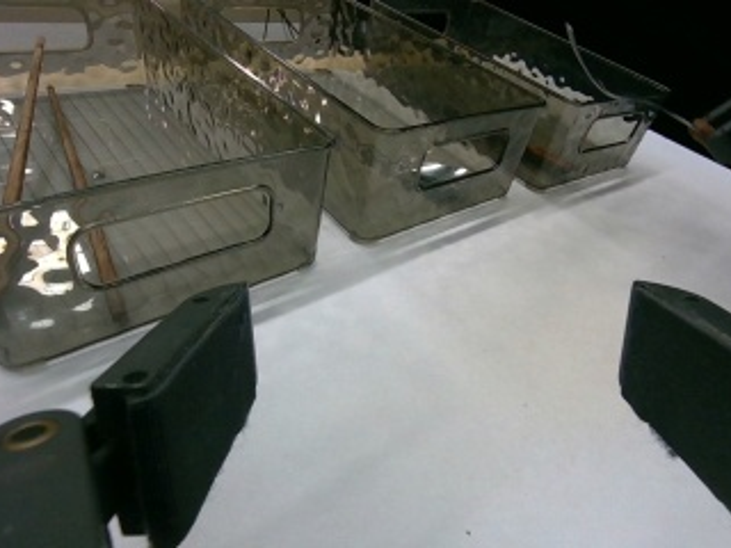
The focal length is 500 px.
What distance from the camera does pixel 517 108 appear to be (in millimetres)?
315

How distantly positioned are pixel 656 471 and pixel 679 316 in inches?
6.94

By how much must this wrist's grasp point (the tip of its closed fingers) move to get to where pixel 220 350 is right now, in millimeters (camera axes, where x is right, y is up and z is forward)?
(-42, -6, -28)

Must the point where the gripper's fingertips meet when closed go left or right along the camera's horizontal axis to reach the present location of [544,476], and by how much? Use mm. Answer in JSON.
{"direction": "right", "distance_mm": 58}

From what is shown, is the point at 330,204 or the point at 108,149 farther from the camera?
the point at 108,149

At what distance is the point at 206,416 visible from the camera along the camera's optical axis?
3.10 inches

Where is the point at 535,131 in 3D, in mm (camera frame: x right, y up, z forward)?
(134, 112, 380)

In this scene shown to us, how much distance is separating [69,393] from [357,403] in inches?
4.51

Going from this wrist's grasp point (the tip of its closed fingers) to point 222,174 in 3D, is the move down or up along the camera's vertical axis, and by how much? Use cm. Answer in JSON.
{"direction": "up", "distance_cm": 4.7}

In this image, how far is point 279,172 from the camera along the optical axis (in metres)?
0.224

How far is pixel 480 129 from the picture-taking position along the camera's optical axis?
302mm

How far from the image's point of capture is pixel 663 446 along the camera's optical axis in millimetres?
224

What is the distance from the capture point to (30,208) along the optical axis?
170mm

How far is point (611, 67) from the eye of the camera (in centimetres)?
45.1

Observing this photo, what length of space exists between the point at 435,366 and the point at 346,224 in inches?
4.45

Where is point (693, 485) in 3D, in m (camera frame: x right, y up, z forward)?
(0.147, -0.095, 0.211)

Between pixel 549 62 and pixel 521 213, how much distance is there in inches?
9.24

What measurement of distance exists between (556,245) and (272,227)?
0.204 metres

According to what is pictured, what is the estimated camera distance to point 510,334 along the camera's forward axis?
0.266 metres

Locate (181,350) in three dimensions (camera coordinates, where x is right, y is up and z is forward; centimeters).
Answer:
(-2.7, -1.1, 7.4)

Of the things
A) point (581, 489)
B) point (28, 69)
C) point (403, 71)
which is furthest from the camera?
point (403, 71)

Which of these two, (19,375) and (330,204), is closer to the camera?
(19,375)

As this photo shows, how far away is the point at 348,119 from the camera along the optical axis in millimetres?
270

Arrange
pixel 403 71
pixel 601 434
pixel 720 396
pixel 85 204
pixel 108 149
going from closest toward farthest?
1. pixel 720 396
2. pixel 85 204
3. pixel 601 434
4. pixel 108 149
5. pixel 403 71

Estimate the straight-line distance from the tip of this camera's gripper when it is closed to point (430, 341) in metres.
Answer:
0.145

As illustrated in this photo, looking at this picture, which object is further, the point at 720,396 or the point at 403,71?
the point at 403,71

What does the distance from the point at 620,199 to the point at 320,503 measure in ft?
1.191
